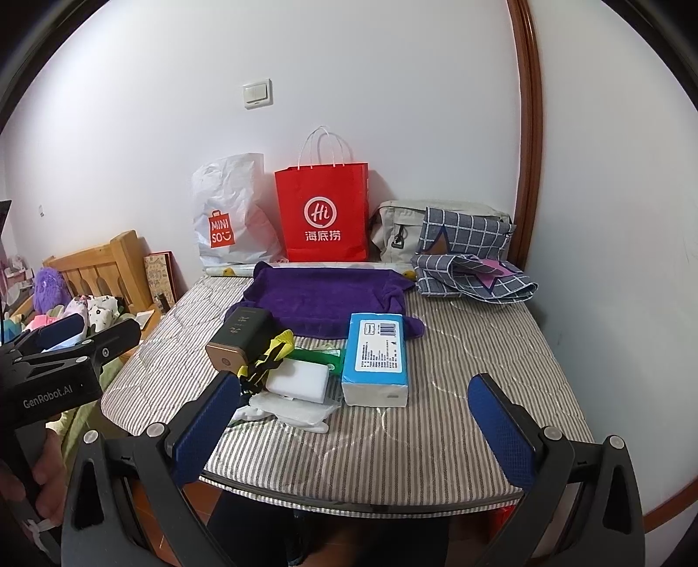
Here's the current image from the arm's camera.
Say which is more distant from the camera: the blue tissue pack located at 374,374 or the grey bag located at 396,221.
A. the grey bag
B. the blue tissue pack
A.
For a 7 inches opening, is the blue tissue pack located at 374,374 narrow enough?
A. Yes
B. No
A.
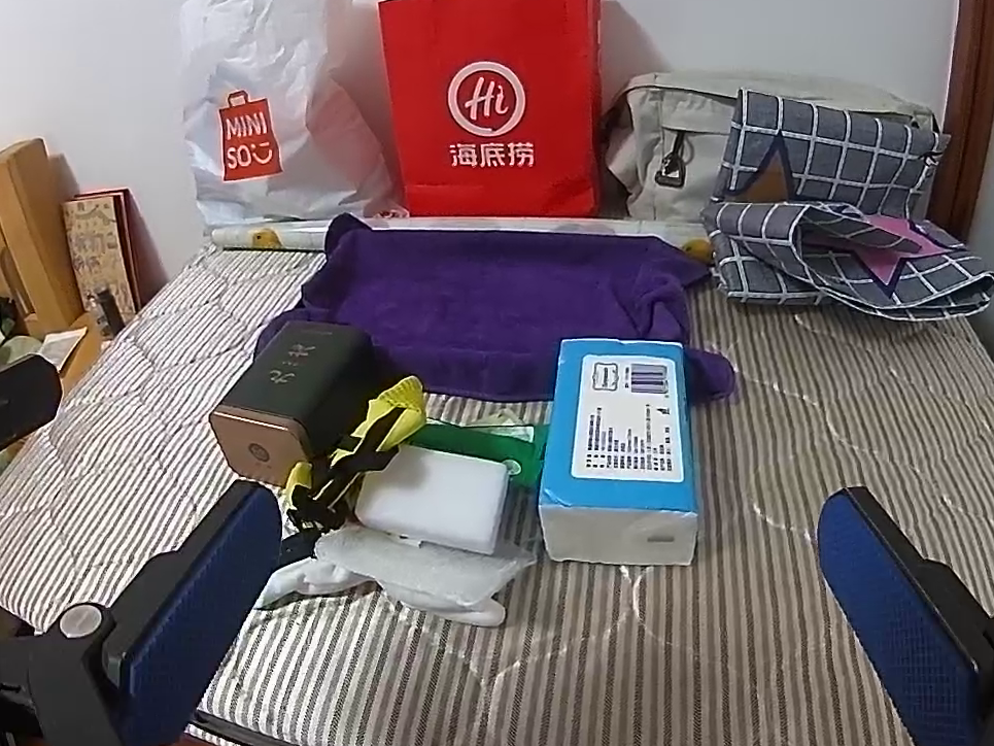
Say which is more distant from the camera: the blue tissue pack located at 620,477 or the red paper bag located at 494,72.
A. the blue tissue pack
B. the red paper bag
B.
